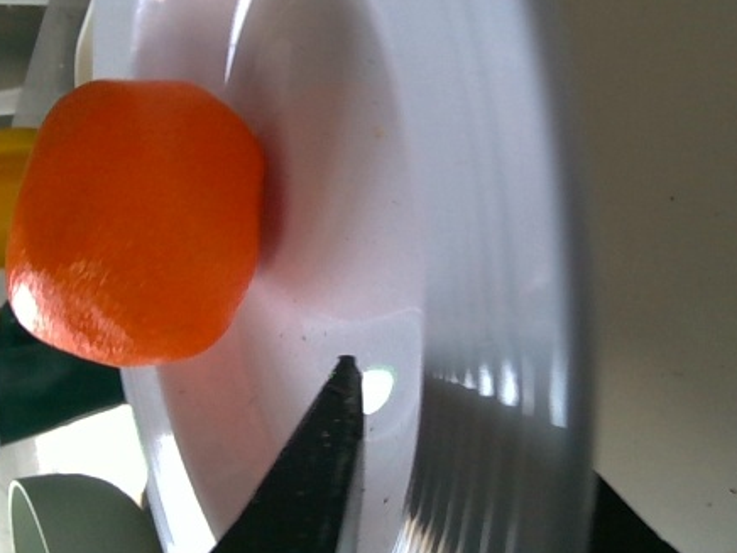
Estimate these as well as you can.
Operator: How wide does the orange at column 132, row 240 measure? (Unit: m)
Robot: around 0.052 m
